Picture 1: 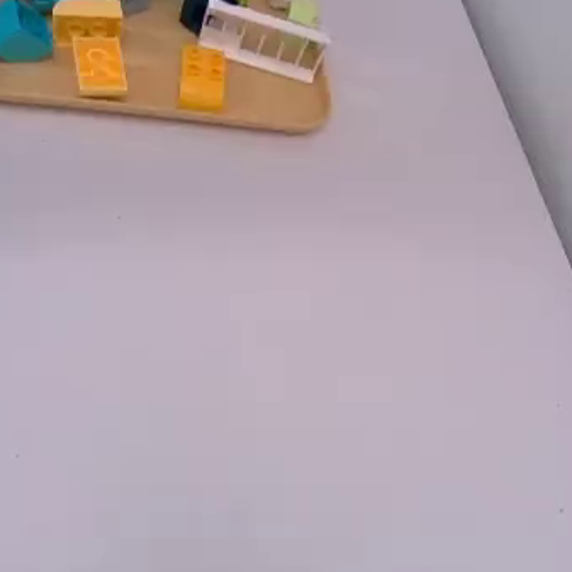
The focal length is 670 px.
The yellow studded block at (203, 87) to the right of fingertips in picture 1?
no
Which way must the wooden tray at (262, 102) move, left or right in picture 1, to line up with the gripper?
right
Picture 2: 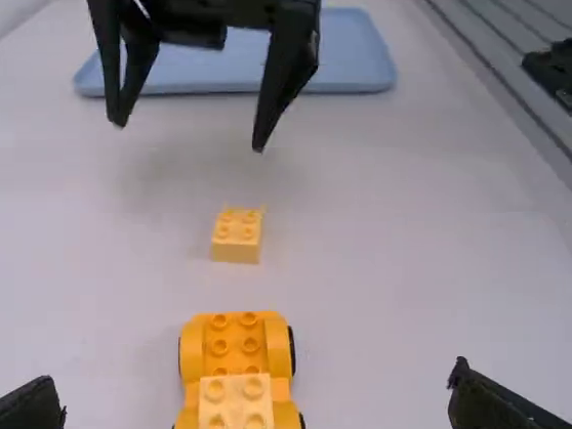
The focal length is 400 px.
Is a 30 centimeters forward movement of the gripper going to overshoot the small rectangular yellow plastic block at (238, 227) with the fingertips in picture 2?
yes
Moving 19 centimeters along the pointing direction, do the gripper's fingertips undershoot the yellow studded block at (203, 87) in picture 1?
yes
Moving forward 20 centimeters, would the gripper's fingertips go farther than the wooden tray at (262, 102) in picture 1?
no
